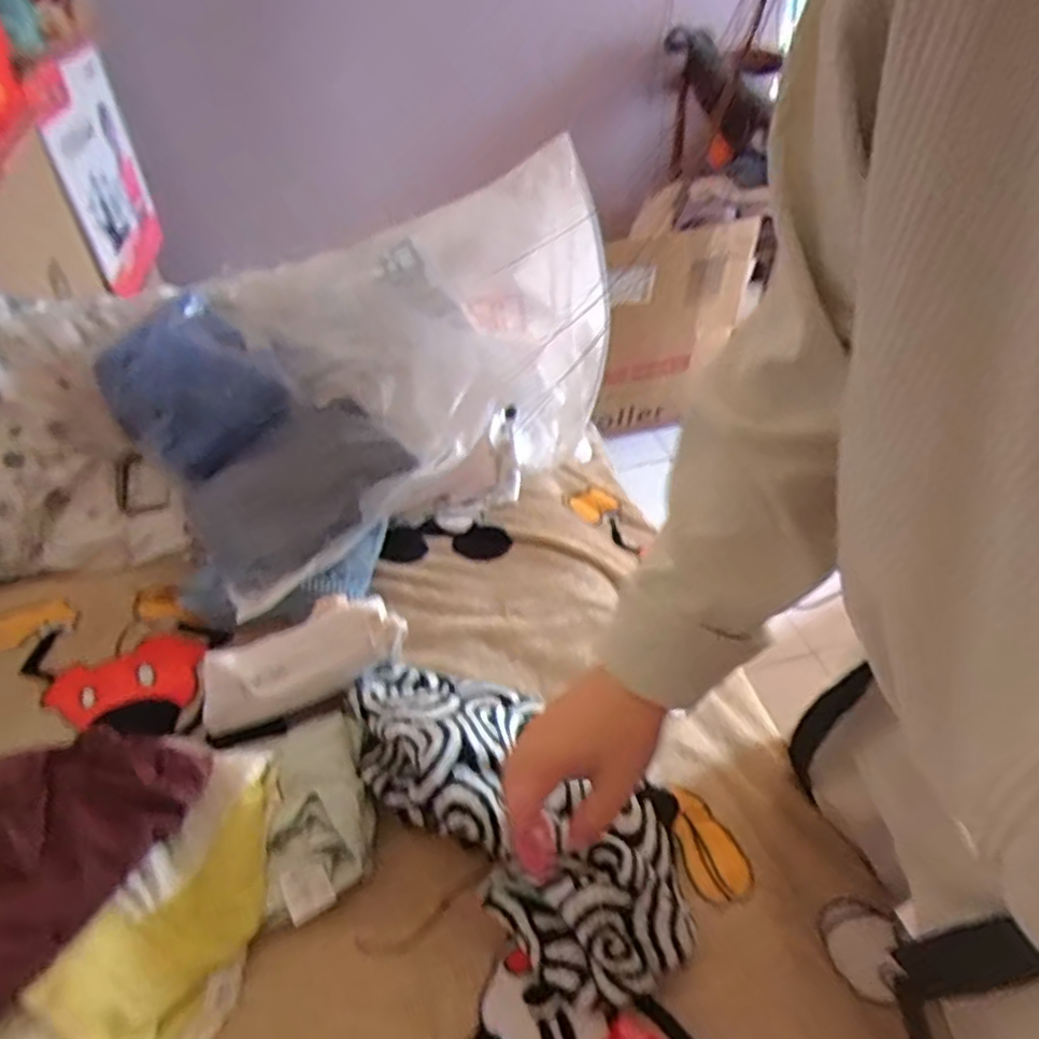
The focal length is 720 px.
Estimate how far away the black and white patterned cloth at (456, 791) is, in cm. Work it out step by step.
Edge pixels: (386, 663), (664, 977)
True span ≈ 29.2 cm
Span in the image = √((664 - 386)² + (977 - 663)²) = 419 px
Depth = focal length × true span / span in the image = 720 × 29.2 / 419 = 50.2 cm
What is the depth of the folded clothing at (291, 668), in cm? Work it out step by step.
Edge pixels: (201, 706), (406, 620)
True span ≈ 17.9 cm
Span in the image = √((406 - 201)² + (706 - 620)²) = 222 px
Depth = focal length × true span / span in the image = 720 × 17.9 / 222 = 58.1 cm
